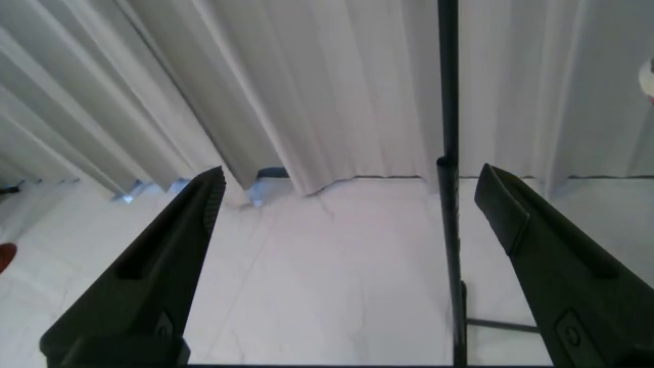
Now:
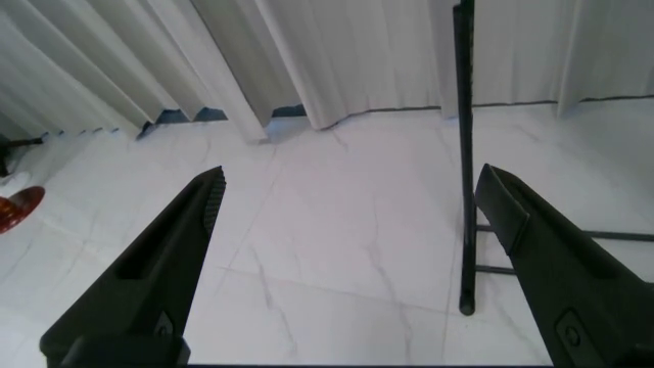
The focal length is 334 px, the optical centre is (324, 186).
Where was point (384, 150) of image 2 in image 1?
[371, 222]
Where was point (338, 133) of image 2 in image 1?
[324, 199]
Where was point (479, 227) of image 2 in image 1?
[469, 321]
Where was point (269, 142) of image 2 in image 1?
[252, 207]
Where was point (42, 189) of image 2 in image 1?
[14, 246]
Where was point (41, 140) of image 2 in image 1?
[17, 189]
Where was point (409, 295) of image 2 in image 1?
out of view
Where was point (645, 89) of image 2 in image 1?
[627, 170]
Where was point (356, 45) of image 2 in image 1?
[341, 117]
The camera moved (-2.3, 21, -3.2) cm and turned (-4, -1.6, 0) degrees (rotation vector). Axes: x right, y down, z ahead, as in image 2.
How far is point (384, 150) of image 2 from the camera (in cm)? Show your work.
In image 1: (371, 222)
Lens distortion: small
With the camera's turn undone = (371, 222) rotated by (4, 1.6, 0) degrees = (380, 199)
Parallax in y = 199 - 150 = 49 px
Pixels from centre = 199 - 186 = 13 px
Depth = (focal length * move down - pixels from centre * move ahead) / parallax = (334 * 21 - 13 * (-3.2)) / 49 = (7014 - (-41.6)) / 49 = 7055.6 / 49 = 144.0 cm
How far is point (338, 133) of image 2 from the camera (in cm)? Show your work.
In image 1: (324, 199)
Lens distortion: small
With the camera's turn undone = (324, 199) rotated by (4, 1.6, 0) degrees = (333, 176)
Parallax in y = 176 - 133 = 43 px
Pixels from centre = 176 - 186 = -10 px
Depth = (focal length * move down - pixels from centre * move ahead) / parallax = (334 * 21 - (-10) * (-3.2)) / 43 = (7014 - 32) / 43 = 6982 / 43 = 162.4 cm
